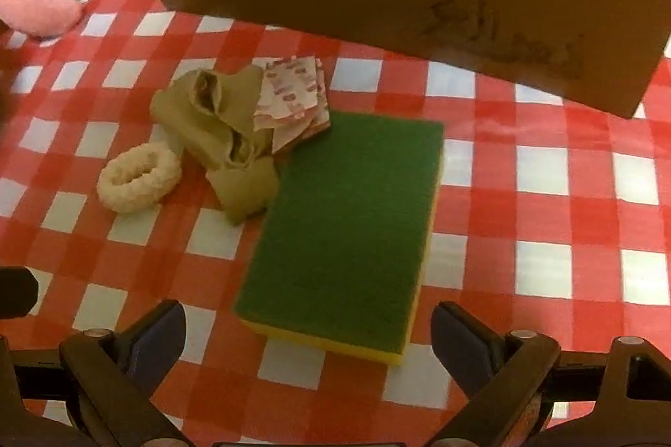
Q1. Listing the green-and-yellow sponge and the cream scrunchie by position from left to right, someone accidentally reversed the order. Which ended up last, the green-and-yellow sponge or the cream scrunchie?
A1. the cream scrunchie

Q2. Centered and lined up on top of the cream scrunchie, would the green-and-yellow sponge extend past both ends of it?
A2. yes

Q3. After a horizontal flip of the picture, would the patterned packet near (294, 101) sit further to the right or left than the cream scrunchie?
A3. left

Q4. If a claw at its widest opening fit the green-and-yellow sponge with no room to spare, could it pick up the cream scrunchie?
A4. yes

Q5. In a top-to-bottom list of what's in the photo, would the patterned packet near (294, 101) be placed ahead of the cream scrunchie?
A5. yes

